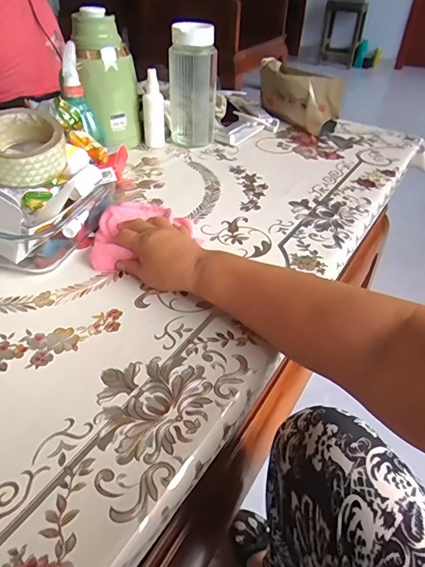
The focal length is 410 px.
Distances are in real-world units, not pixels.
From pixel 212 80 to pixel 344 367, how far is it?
0.619 metres

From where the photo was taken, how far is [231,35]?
7.221ft

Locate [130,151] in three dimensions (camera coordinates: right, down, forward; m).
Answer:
(-0.157, -0.252, 0.779)

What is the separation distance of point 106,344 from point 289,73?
29.23 inches

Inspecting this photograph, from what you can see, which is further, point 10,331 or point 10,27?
point 10,27

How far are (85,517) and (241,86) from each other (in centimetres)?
203.9

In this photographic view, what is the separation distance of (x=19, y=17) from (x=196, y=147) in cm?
65.9

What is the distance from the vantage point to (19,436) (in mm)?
331

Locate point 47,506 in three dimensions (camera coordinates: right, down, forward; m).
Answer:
(-0.117, 0.159, 0.290)

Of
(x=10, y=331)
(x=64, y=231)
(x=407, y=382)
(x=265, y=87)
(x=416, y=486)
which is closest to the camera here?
(x=407, y=382)

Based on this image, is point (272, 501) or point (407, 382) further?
point (272, 501)

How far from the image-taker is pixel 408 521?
348 millimetres

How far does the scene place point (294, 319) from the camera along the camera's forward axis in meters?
0.357

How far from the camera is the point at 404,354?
30.2cm

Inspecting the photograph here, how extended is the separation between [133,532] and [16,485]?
0.096 m

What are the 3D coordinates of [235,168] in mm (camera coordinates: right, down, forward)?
(41, -208, 737)

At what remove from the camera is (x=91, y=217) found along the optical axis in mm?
554

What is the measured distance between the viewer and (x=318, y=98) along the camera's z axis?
2.776 feet

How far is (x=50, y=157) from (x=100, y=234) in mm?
133

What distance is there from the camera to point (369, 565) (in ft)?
1.115

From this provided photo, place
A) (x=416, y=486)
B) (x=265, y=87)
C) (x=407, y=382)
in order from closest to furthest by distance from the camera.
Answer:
1. (x=407, y=382)
2. (x=416, y=486)
3. (x=265, y=87)

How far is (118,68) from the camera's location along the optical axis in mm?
723
